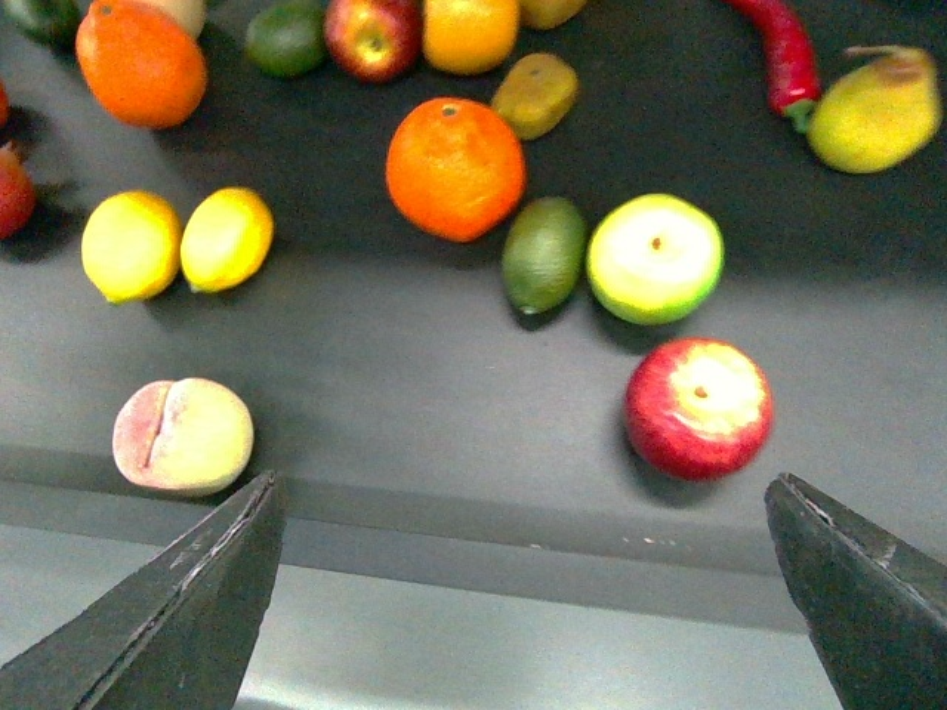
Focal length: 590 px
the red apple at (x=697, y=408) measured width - 81 mm
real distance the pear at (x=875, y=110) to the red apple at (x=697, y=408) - 259 mm
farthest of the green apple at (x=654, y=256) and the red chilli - The red chilli
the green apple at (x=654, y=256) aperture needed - 88 mm
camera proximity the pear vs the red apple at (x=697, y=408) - The red apple
